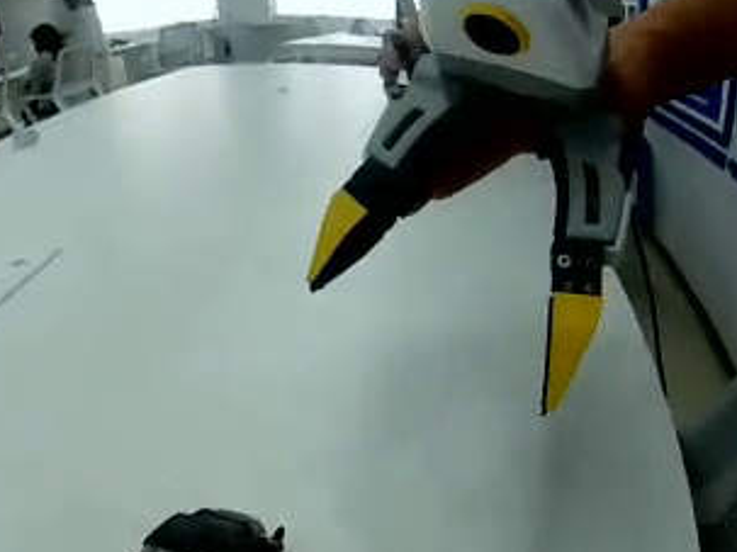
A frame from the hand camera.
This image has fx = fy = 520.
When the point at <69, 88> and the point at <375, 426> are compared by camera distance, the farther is the point at <69, 88>.
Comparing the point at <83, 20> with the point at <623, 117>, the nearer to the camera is the point at <623, 117>.
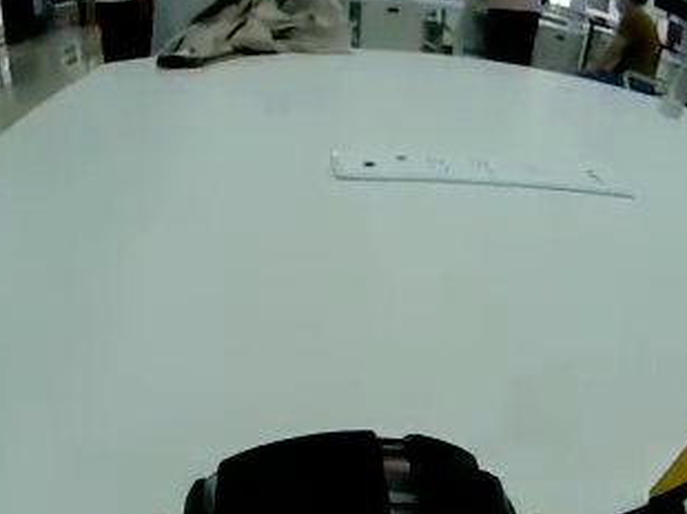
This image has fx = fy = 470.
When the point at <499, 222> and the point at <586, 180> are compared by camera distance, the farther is the point at <586, 180>.
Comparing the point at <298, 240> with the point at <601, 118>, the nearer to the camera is the point at <298, 240>.
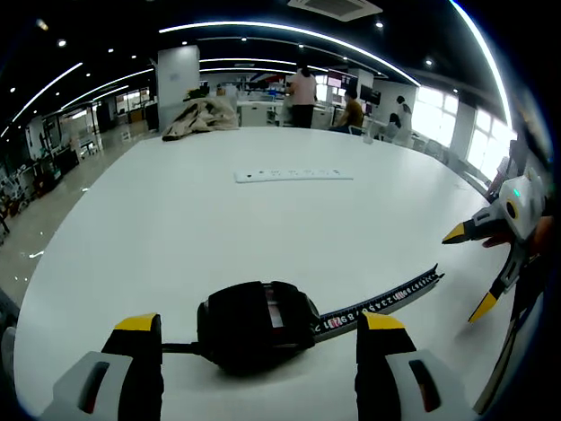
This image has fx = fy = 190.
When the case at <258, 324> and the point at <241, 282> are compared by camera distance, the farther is the point at <241, 282>.
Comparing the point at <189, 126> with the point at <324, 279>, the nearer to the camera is the point at <324, 279>.
